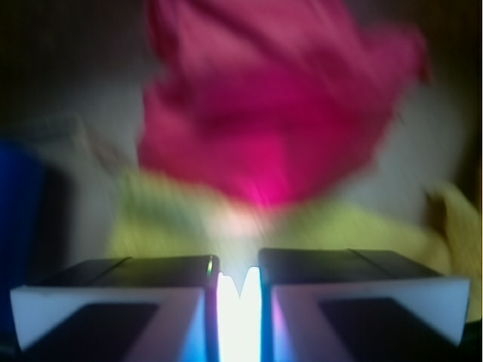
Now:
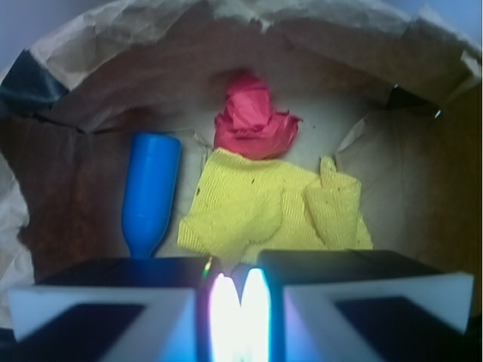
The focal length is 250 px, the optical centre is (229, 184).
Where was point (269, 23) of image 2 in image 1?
out of view
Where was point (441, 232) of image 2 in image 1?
out of view
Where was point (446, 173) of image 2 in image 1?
out of view
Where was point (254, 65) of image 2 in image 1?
out of view
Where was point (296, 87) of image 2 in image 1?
out of view
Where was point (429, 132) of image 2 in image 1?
out of view
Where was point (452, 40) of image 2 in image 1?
moved
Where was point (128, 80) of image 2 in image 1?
out of view
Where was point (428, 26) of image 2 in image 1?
moved
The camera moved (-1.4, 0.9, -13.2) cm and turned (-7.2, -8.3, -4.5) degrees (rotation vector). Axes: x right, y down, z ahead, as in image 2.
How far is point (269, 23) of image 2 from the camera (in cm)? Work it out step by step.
In image 1: out of view, so can't triangulate
Depth ≈ 10.5 cm
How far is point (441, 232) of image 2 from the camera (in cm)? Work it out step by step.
In image 1: out of view, so can't triangulate
Depth ≈ 16.2 cm
